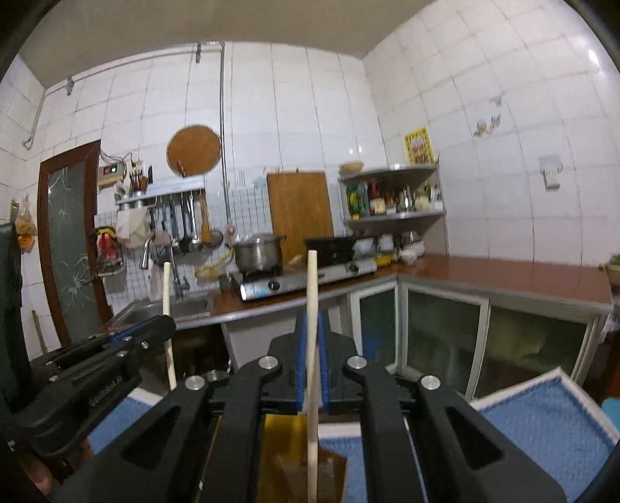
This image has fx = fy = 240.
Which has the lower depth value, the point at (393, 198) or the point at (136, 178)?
the point at (136, 178)

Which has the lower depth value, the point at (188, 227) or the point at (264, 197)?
the point at (188, 227)

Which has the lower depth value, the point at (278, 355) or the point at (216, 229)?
the point at (278, 355)

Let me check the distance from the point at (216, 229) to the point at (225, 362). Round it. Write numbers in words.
eighty centimetres

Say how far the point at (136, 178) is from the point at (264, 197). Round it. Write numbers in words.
eighty-six centimetres

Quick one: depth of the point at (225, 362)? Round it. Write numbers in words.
one hundred twenty centimetres

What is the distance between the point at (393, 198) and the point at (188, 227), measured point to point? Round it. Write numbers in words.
one hundred thirty-nine centimetres

